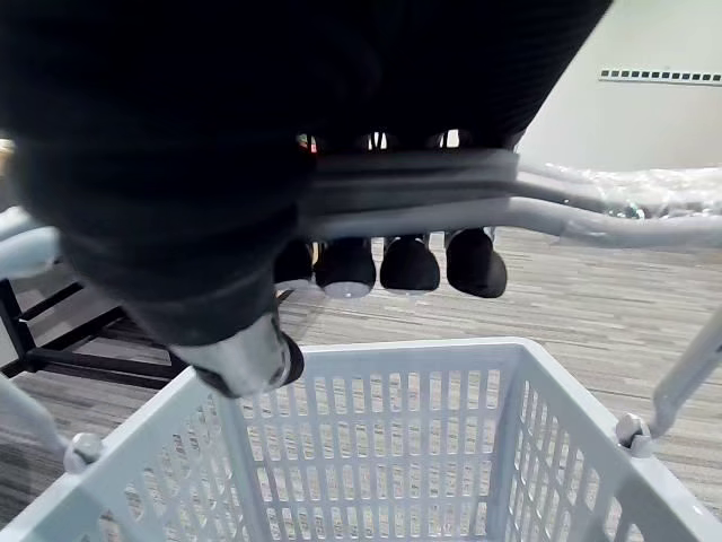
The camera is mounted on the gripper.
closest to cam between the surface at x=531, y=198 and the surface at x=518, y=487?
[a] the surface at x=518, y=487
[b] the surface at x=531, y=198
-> b
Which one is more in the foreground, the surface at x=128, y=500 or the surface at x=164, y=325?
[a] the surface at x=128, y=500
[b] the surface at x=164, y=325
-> b
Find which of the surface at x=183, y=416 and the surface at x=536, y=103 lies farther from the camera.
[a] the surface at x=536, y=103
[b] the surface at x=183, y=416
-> b
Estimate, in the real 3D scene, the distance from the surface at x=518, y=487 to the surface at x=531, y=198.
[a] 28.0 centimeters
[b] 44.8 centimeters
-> a
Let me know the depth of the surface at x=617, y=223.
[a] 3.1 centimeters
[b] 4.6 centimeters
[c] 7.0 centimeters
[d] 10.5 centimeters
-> c
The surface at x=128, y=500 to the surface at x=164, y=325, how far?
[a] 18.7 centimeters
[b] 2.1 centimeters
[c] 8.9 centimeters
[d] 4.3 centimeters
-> a
